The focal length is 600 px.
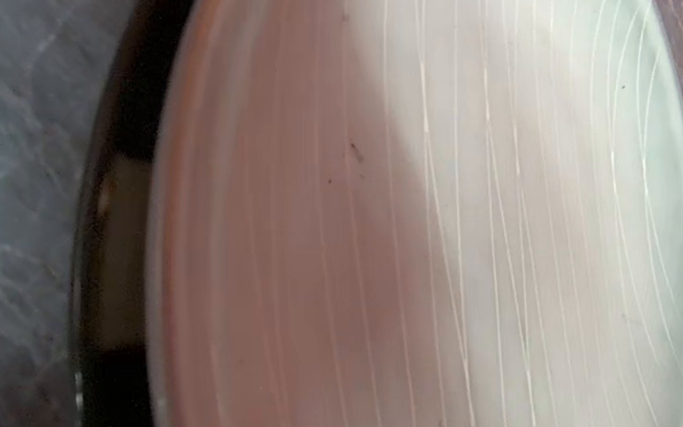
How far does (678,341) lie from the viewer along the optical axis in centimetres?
20.8

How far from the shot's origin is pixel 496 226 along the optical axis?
161 millimetres

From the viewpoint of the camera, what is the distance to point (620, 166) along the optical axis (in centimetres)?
19.8

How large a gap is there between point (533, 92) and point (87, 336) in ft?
0.439

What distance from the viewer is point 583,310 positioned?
0.183 metres

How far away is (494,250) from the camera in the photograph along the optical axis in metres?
0.160

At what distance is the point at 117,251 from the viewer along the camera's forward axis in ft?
0.294

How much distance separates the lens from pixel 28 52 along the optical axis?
0.109 metres

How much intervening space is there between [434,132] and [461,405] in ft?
0.207

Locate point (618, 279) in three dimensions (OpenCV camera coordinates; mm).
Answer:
(94, 21, 196)

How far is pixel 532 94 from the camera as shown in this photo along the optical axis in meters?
0.172

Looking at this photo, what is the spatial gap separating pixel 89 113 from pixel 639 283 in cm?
17.8

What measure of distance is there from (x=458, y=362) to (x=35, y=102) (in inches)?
4.14

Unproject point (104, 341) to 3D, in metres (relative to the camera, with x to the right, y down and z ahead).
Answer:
(-0.033, 0.016, 0.089)

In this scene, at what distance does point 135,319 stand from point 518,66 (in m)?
0.124

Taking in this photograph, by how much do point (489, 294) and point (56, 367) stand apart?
10.0cm

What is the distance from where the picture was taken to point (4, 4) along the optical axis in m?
0.107

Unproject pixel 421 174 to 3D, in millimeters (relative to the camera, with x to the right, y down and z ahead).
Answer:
(20, -9, 143)
